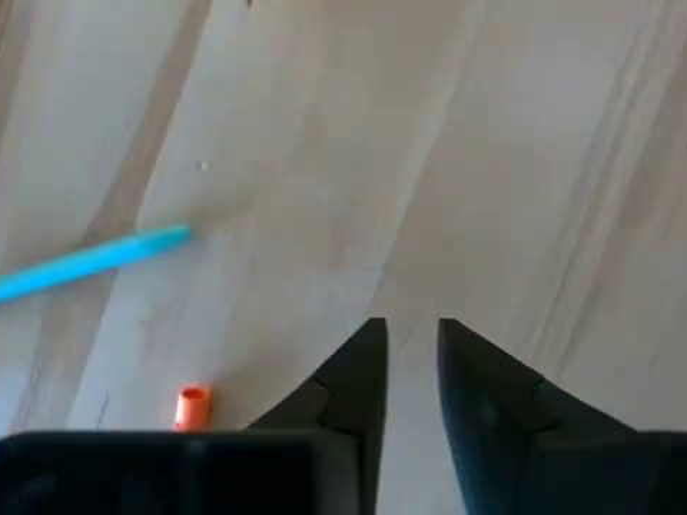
Need to align with the orange eraser: what's my horizontal and vertical correction? Answer in a sentence.
=> It needs 0.074 metres to the left and 0.046 metres down.
How far left or right of the fingertips is the teal pencil? Tell me briefly.
=> About 0.122 metres to the left, I think.
The teal pencil — how far ahead of the fingertips along the approach axis? Tell me briefly.
=> 0.053 metres in the pointing direction.
Quick check: fingertips to the orange eraser, along the approach axis, how far? Tell me briefly.
=> Roughly 0.035 metres.
